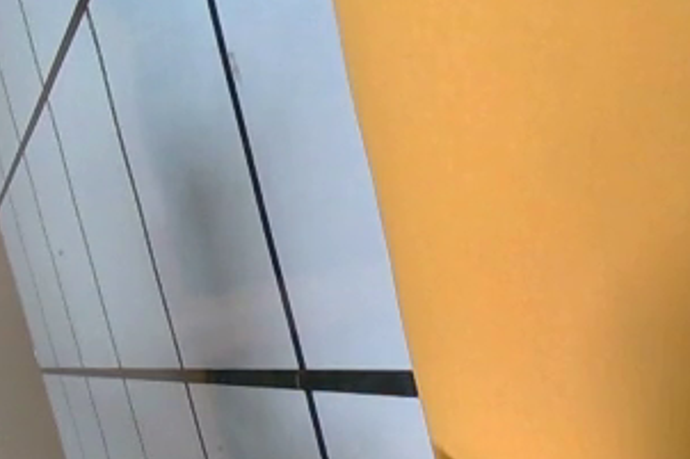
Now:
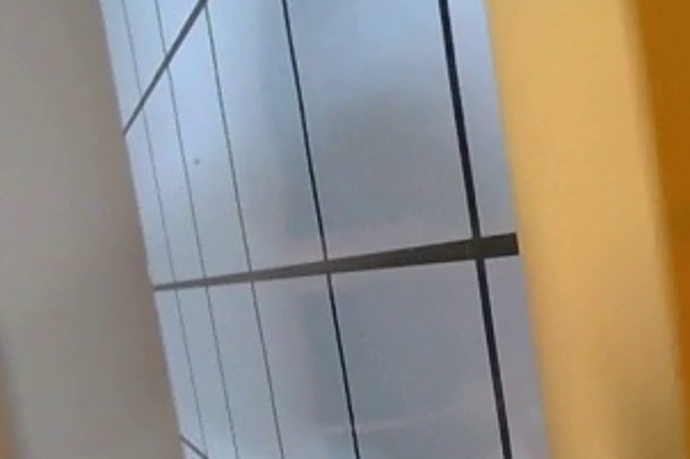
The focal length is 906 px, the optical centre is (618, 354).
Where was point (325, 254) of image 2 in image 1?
[180, 363]
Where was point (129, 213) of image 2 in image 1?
[9, 295]
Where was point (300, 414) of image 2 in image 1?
out of view
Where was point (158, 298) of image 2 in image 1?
[47, 380]
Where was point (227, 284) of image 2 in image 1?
[103, 377]
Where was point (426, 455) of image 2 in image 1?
out of view
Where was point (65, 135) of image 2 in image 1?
out of view
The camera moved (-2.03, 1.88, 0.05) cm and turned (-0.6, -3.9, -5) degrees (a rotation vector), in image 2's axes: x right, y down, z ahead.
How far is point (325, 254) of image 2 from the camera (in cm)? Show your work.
In image 1: (180, 363)
Lens distortion: small
Corrected for the turn = (180, 363) rotated by (0.6, 3.9, 5) degrees = (255, 319)
Parallax in x = 255 − 325 = -70 px
Pixels from centre = 255 − 618 = -363 px
Depth = (focal length × move right − pixels from centre × move ahead) / parallax = (906 × (-2.03) − (-363) × 0.05) / (-70) = (-1839.18 − (-18.15)) / (-70) = -1821.03 / (-70) = 26.0 cm
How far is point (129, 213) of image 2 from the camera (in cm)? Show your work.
In image 1: (9, 295)
Lens distortion: too large to triangulate
Depth by eye ≈ 61.2 cm
